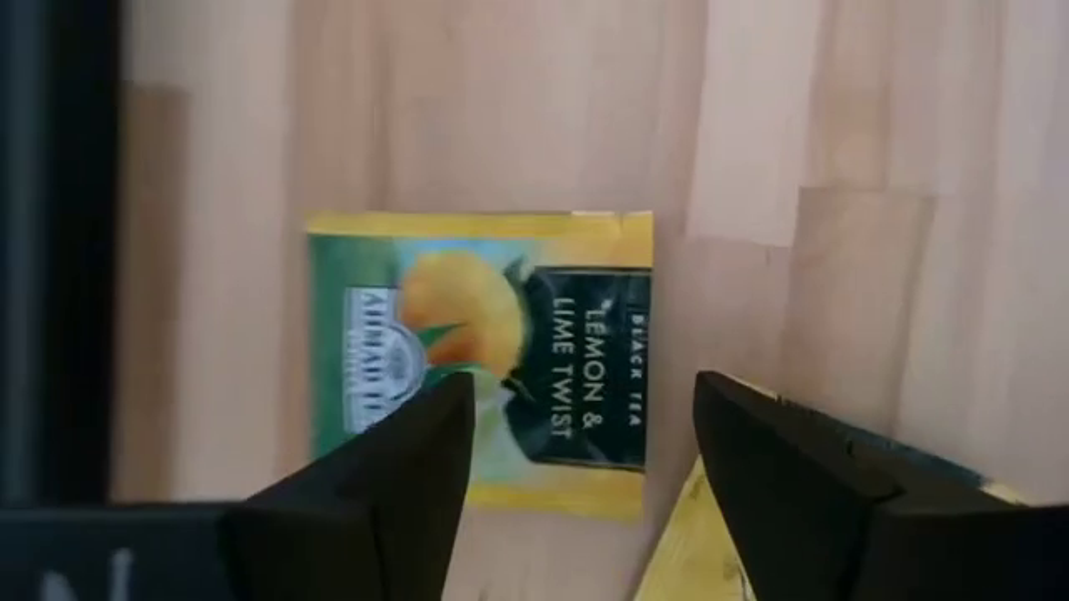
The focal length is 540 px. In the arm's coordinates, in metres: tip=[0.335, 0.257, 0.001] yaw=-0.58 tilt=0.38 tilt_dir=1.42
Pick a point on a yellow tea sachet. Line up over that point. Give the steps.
Yellow tea sachet: at (503, 297)
Spot straight below the gripper: (590, 395)
Gap right in the picture ~ -0.018 m
Gap up in the picture ~ 0.020 m
Picture right, in the arm's axes = (cos(yaw), sin(yaw)) = (cos(-0.58), sin(-0.58)) = (0.836, -0.548)
Picture up, in the arm's axes = (-sin(yaw), cos(yaw)) = (0.548, 0.836)
Move = gap right * picture right + gap up * picture up = -0.018 * (0.836, -0.548) + 0.020 * (0.548, 0.836) = (-0.004, 0.027) m
Goal = tip + move = (0.335, 0.257) + (-0.004, 0.027) = (0.331, 0.284) m
Distance to move = sqrt((-0.004)**2 + 0.027**2) = 0.027 m
Lined up before the move (within 0.02 m)? 0.027 >= 0.02, so no
